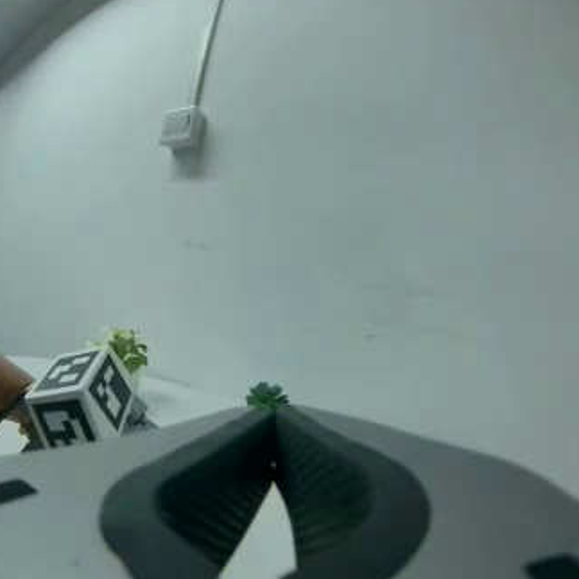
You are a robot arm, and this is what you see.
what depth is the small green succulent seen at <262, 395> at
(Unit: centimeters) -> 41.8 centimetres
